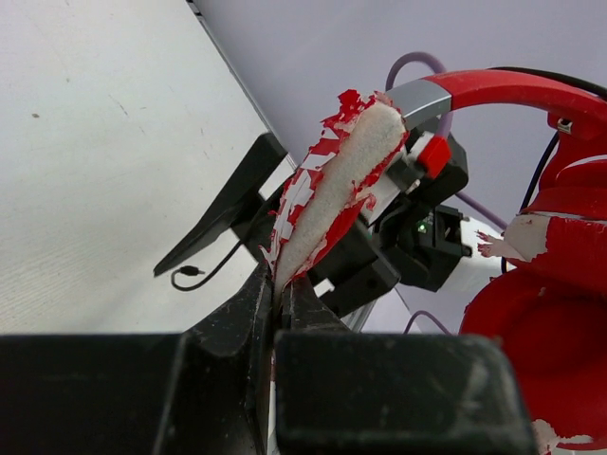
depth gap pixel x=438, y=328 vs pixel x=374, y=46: 207 mm.
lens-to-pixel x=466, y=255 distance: 333 mm.
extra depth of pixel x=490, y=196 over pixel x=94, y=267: 269 mm.
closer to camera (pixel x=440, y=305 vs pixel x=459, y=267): Pixel x=459, y=267.
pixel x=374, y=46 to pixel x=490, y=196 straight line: 339 mm.
